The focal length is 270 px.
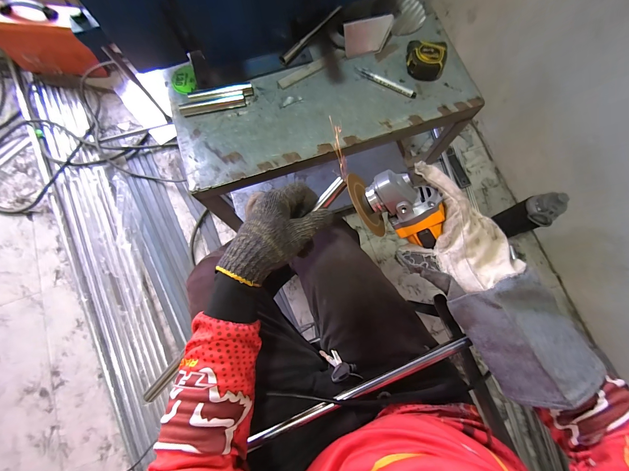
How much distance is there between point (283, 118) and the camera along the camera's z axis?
551 mm

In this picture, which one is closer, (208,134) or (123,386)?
(208,134)

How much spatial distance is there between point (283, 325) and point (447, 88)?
0.571m

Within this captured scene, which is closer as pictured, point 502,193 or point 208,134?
point 208,134

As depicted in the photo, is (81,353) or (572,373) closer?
(572,373)

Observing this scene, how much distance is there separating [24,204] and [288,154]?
3.952 ft

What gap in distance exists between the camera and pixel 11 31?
98.7 centimetres

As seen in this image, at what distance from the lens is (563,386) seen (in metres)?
0.280

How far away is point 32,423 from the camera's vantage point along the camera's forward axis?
35.74 inches

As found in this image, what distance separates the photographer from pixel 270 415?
37.7 centimetres

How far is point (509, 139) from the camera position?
1.021 meters

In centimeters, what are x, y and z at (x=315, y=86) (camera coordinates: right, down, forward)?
(0.2, -30.6, 56.2)

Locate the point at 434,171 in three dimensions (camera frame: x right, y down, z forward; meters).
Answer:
(0.158, -0.084, 0.360)

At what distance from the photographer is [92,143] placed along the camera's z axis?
42.58 inches

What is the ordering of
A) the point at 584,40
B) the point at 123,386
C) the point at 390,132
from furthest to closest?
the point at 123,386
the point at 584,40
the point at 390,132

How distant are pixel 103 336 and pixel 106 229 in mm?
383

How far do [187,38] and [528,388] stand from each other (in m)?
0.733

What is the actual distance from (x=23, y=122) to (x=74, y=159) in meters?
0.293

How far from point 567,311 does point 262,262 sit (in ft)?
4.049

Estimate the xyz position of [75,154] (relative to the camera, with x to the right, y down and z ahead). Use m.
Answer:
(-0.940, -0.317, 1.076)

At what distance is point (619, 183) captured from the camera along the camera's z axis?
740 millimetres

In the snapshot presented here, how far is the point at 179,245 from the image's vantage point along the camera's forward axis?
103.7 centimetres

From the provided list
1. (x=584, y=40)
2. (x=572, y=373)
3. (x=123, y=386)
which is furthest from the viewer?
(x=123, y=386)
